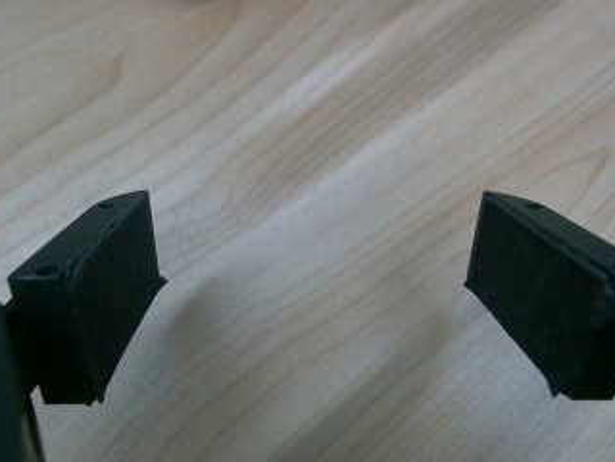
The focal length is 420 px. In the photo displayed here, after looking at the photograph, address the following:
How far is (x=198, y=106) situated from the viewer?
5.49 inches

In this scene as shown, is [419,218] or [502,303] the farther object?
[419,218]

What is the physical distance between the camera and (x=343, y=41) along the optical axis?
0.154 meters

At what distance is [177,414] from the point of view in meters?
0.103

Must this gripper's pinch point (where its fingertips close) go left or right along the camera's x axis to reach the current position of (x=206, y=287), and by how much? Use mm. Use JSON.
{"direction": "left", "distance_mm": 28}

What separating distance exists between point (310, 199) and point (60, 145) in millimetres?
82

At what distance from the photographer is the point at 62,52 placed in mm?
146

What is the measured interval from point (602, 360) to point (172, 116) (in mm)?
130

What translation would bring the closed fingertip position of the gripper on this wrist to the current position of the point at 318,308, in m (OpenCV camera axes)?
(0.003, 0.026, 0.007)

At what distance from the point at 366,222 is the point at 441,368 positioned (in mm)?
45

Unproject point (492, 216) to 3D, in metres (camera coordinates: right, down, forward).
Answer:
(0.041, -0.003, 0.094)

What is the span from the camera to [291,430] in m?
0.103

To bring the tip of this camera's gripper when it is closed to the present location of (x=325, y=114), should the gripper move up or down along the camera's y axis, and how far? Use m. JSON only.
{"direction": "up", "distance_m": 0.035}

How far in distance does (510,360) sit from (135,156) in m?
0.124

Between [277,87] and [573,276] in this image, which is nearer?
[573,276]

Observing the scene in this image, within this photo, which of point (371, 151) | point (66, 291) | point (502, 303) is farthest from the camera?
point (371, 151)

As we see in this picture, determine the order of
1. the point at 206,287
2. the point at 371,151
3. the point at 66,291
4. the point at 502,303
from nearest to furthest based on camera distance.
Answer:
the point at 66,291, the point at 502,303, the point at 206,287, the point at 371,151

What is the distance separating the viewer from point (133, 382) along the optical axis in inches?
4.13

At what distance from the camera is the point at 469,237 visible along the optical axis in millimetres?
126

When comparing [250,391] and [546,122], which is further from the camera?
[546,122]

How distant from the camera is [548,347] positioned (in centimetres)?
8.1

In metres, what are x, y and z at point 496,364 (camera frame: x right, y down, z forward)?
(0.050, 0.035, 0.112)

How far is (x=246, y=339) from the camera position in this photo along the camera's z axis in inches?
4.36

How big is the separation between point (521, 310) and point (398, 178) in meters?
0.058

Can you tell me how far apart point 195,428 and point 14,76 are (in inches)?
5.24

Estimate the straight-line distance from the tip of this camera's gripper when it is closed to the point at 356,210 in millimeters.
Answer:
24

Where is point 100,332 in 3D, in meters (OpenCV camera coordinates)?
(-0.036, 0.017, 0.070)
